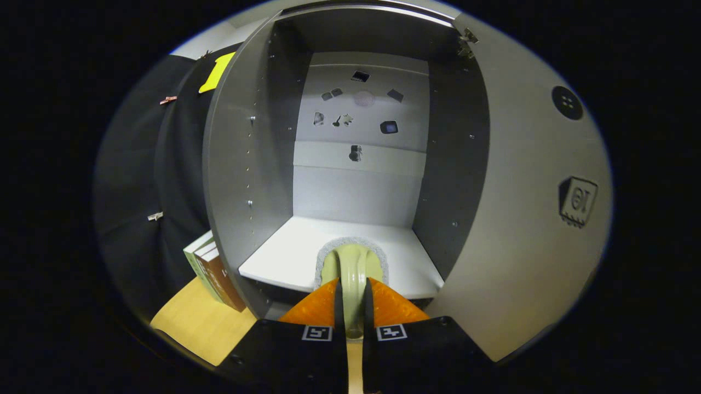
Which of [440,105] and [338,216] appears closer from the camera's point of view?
[440,105]

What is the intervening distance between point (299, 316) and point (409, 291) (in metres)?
0.22

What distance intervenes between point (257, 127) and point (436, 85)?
42.9 cm

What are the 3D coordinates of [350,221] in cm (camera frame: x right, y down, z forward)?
(-1.1, 5.7, 51.6)

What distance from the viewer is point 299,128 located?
1.425 ft

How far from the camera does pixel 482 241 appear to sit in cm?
16.9

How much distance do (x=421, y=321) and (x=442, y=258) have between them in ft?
0.89

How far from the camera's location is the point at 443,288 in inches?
8.94

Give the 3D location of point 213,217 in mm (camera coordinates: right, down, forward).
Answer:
(-189, 21, 187)

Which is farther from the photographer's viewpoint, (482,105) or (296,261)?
(296,261)

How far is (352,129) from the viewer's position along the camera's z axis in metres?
0.43

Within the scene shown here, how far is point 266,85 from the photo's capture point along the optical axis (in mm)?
227

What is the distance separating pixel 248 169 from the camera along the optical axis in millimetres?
262

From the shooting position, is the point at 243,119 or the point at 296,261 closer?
the point at 243,119

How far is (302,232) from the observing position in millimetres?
422

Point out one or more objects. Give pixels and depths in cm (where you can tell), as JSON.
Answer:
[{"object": "grey cabinet door", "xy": [525, 207]}, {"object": "light wooden tabletop", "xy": [192, 323]}, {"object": "pale back wall", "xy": [356, 186], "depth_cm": 48.2}, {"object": "white cabinet shelf", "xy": [285, 257], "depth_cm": 30.6}]

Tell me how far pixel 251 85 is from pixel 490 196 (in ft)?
1.26

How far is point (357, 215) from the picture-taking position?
1.672 feet
